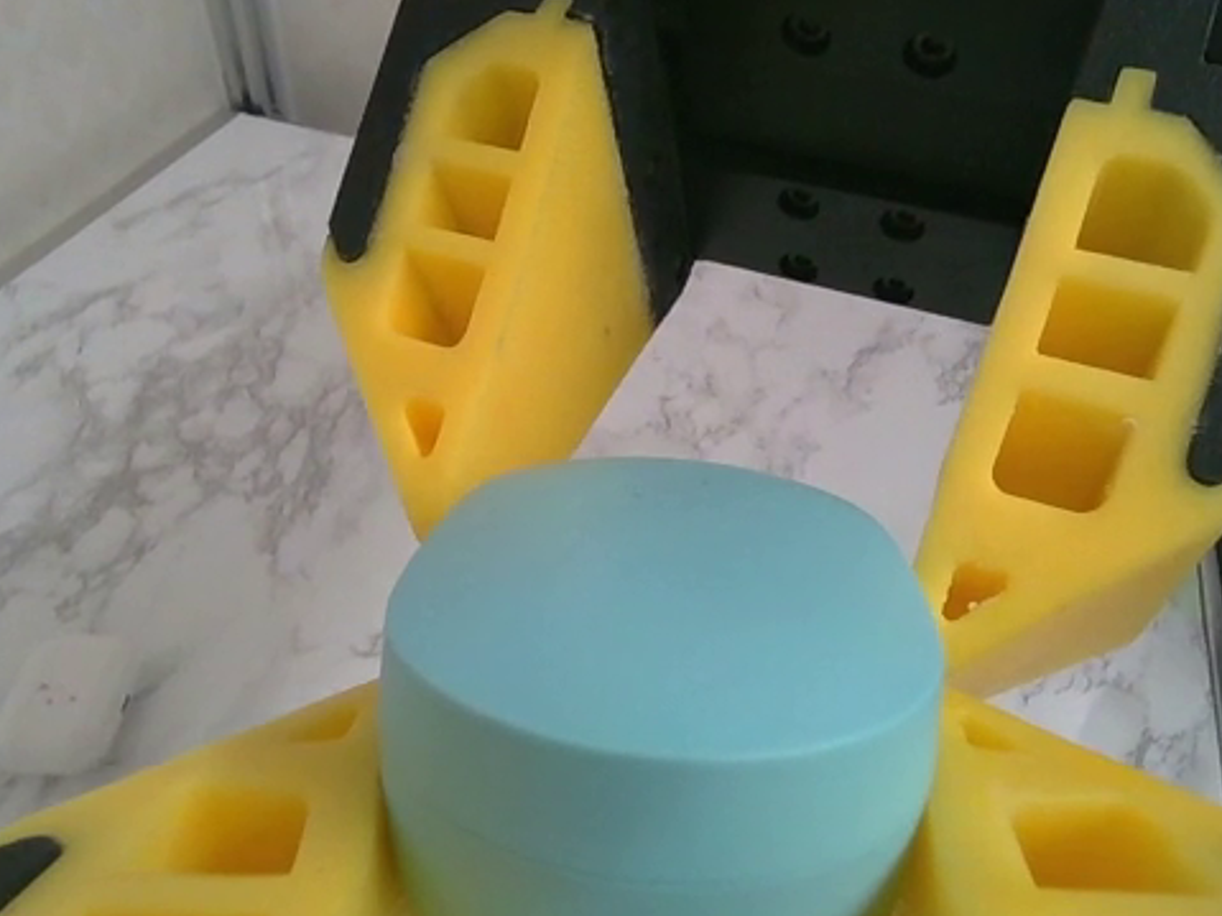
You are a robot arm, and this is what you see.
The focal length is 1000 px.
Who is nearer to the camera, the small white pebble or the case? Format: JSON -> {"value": "case"}
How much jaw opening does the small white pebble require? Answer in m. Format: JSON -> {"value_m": 0.046}
